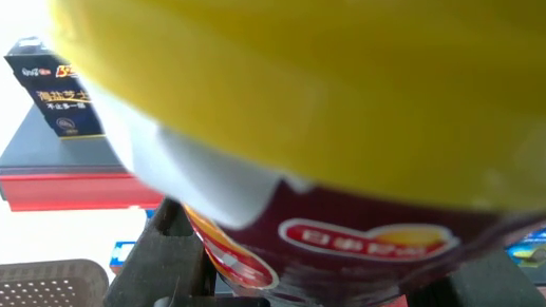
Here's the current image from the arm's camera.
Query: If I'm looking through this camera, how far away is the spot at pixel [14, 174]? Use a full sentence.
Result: The depth of the spot at pixel [14, 174] is 34.5 centimeters.
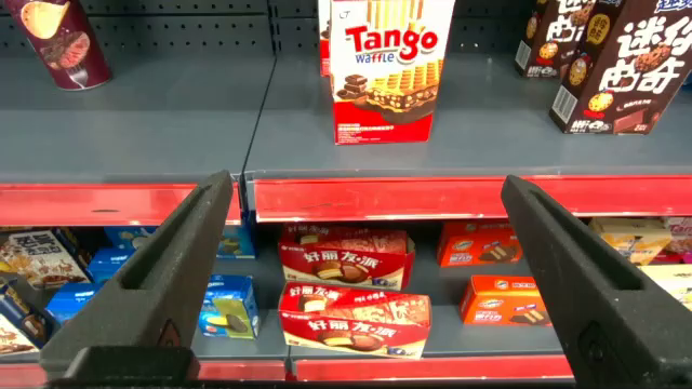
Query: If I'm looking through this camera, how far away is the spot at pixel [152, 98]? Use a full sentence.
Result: The depth of the spot at pixel [152, 98] is 43.4 centimeters.
